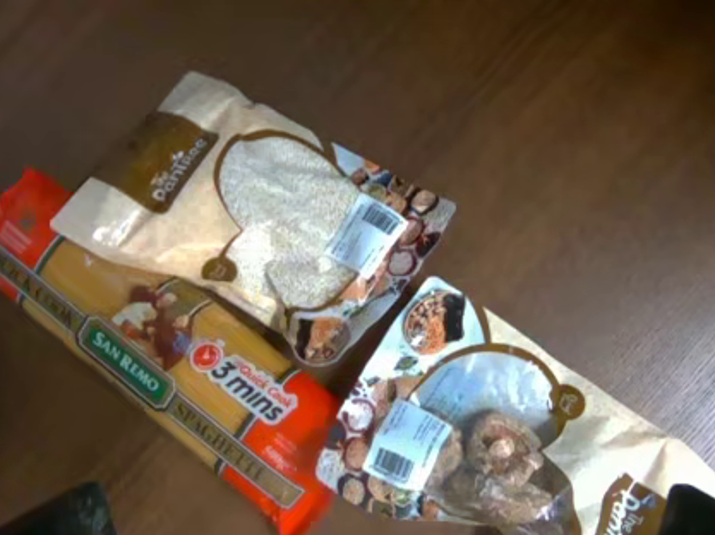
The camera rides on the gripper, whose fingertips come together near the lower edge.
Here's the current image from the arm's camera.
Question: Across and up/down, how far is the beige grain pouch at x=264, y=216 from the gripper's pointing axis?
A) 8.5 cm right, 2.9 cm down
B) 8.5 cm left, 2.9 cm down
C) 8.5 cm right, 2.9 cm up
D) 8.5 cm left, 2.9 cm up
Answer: B)

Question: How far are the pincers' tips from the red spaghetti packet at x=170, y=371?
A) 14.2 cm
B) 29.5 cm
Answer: B)

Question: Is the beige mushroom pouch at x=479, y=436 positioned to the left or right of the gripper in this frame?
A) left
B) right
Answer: B)

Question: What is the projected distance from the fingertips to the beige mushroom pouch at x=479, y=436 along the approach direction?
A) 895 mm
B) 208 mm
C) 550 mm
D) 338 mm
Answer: B)

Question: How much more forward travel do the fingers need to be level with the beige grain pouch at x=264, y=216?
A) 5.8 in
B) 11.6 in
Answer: B)

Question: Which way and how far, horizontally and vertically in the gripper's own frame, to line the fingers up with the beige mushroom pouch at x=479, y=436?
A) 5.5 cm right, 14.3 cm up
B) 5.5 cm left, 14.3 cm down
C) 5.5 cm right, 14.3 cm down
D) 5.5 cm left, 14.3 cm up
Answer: C)

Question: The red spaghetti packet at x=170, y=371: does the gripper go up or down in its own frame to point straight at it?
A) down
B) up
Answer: A)

